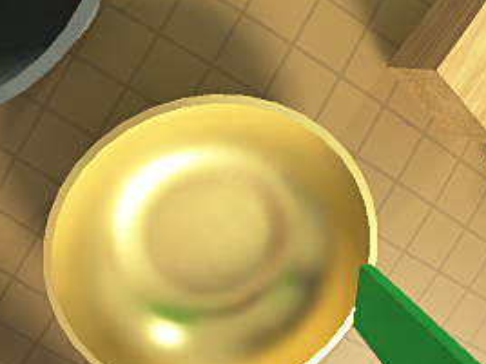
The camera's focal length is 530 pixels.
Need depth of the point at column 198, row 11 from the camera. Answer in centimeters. 19.2 centimeters.
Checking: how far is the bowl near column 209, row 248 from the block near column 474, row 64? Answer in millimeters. 122 millimeters.
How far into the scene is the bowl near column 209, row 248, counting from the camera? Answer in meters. 0.211 meters.
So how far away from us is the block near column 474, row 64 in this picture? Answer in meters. 0.173 meters.
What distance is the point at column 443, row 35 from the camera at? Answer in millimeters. 183 millimeters.
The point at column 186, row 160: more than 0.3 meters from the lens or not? No.
